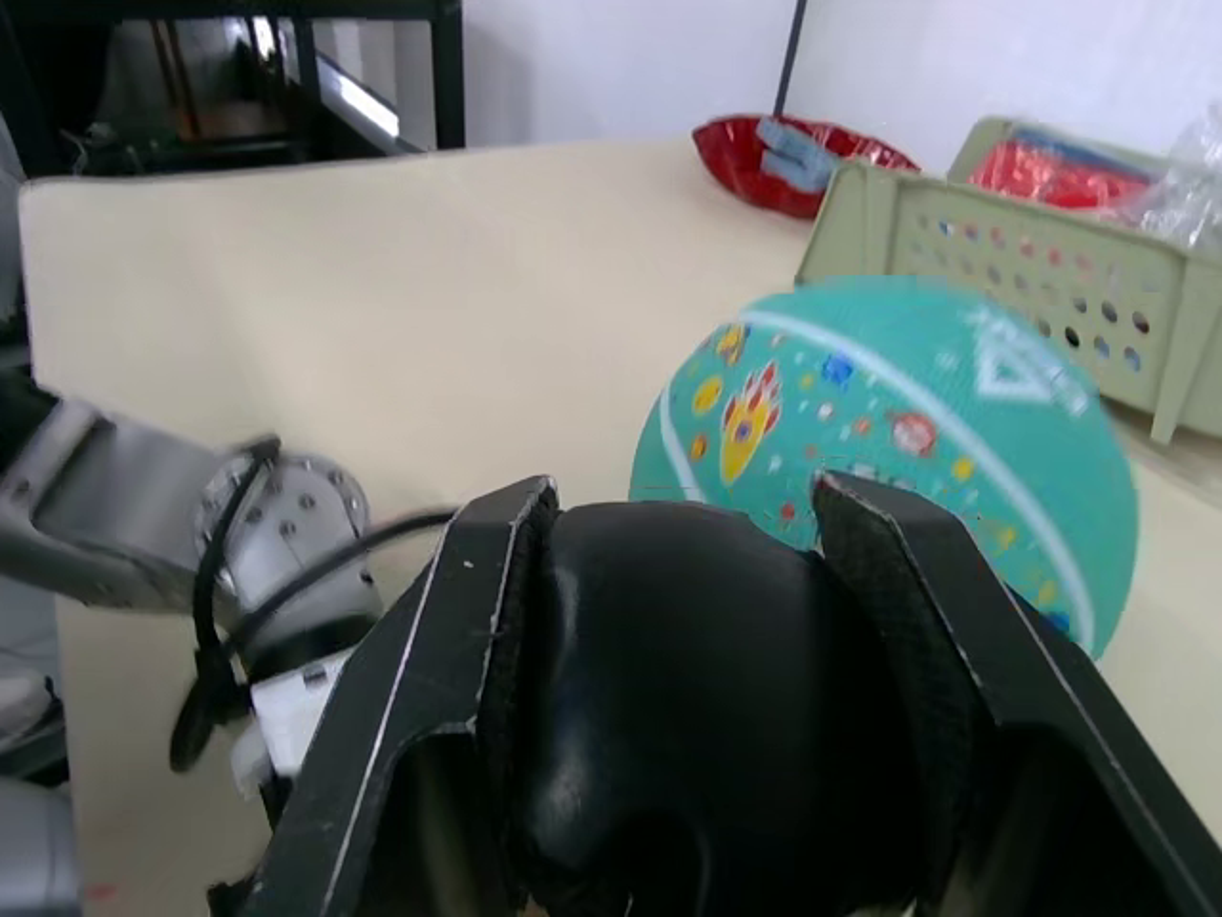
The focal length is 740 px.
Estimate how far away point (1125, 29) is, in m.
0.721
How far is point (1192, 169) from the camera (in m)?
0.542
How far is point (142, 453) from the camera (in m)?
0.258
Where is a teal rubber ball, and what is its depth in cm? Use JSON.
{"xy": [898, 381], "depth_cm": 21.4}
